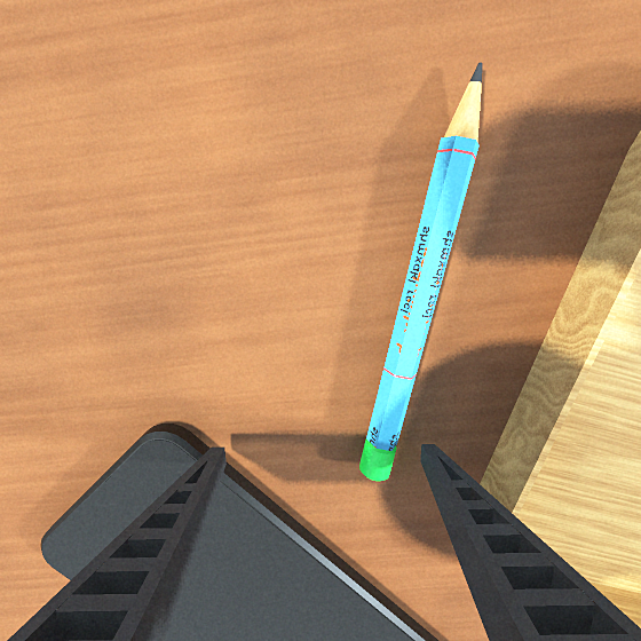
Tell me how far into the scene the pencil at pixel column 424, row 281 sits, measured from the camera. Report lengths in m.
Close to 0.10 m.

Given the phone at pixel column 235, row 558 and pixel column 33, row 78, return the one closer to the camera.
The nearer one is pixel column 33, row 78.

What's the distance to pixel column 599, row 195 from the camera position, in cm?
It's roughly 10 cm from the lens.

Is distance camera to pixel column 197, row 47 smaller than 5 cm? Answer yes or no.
No.

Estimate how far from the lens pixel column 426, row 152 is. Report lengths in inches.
It's roughly 4 in from the lens.

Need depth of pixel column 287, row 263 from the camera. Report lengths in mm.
The depth is 106 mm.

